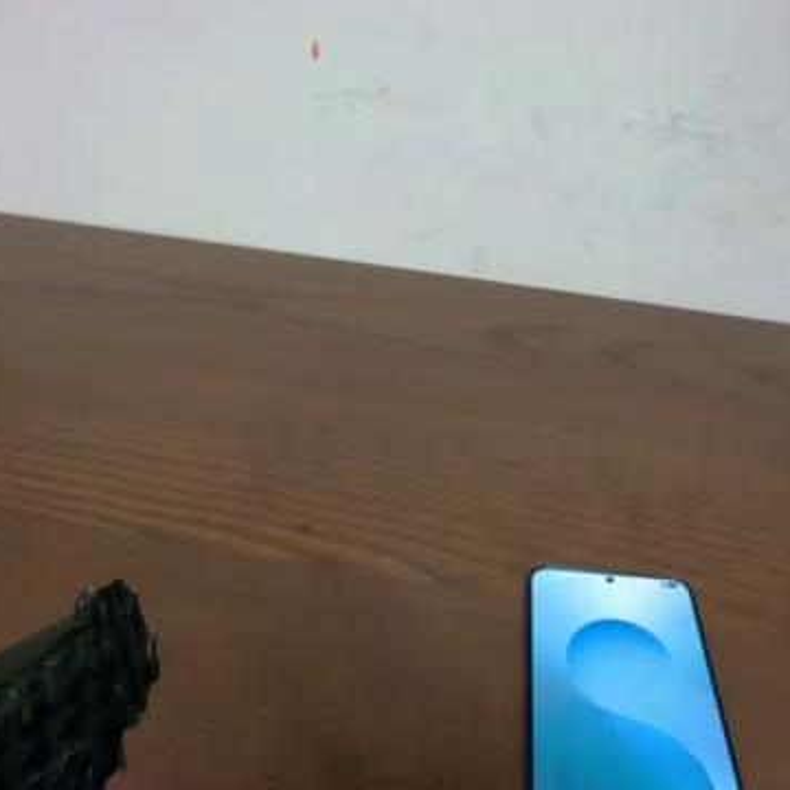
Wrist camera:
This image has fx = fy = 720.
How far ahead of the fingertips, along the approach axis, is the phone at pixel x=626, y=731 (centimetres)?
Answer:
10.8 cm
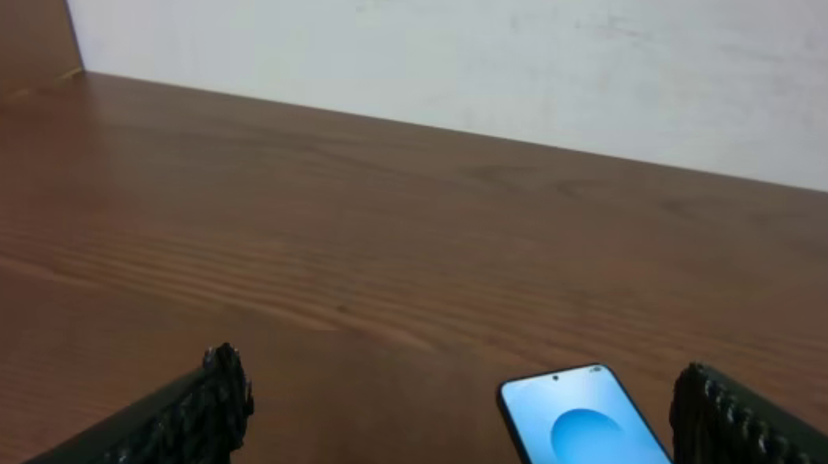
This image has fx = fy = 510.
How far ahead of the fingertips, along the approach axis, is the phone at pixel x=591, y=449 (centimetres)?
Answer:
11.3 cm
